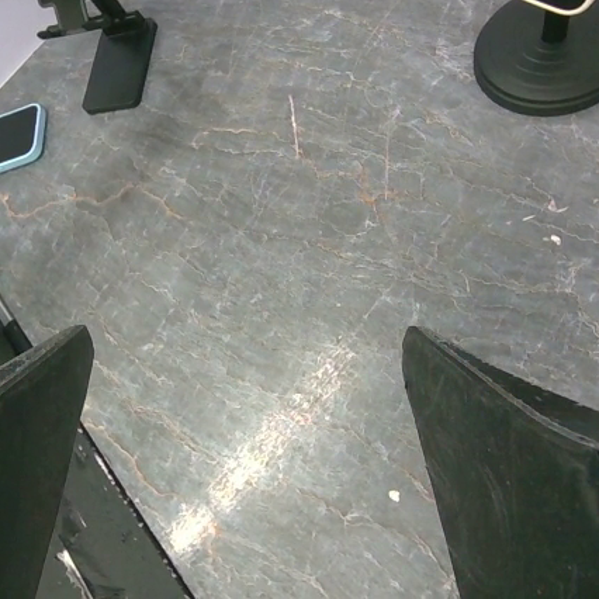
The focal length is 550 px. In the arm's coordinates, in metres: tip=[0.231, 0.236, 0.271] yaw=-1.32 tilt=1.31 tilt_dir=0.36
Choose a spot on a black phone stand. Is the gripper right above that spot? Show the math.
Black phone stand: at (544, 63)
Spot straight below the gripper: (390, 439)
Gap right in the picture ~ 0.144 m
Gap up in the picture ~ 0.257 m
Picture right, in the arm's axes = (cos(yaw), sin(yaw)) = (cos(-1.32), sin(-1.32)) = (0.248, -0.969)
Picture up, in the arm's axes = (-sin(yaw), cos(yaw)) = (0.969, 0.248)
Move = gap right * picture right + gap up * picture up = 0.144 * (0.248, -0.969) + 0.257 * (0.969, 0.248) = (0.285, -0.076) m
Goal = tip + move = (0.231, 0.236) + (0.285, -0.076) = (0.516, 0.160) m
Distance to move = sqrt(0.285**2 + (-0.076)**2) = 0.295 m
Lined up (within 0.02 m)? 0.295 >= 0.02, so no
